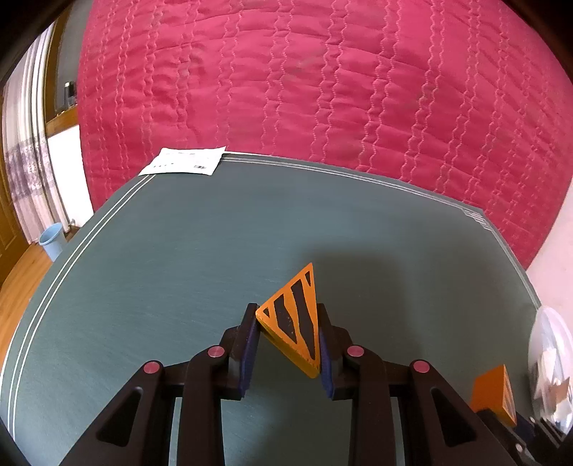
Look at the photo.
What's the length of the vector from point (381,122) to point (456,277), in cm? ~31.6 centimeters
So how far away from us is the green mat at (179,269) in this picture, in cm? ~18.2 centimeters
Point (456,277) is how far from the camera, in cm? ~21.8 centimeters
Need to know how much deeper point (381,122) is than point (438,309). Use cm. ~17.0 centimeters
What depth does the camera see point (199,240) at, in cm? ~21.2 centimeters
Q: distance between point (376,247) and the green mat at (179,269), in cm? ~20.7 centimeters
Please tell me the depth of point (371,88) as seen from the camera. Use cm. ~31.1 centimeters
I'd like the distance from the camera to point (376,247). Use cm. ~23.7 centimeters
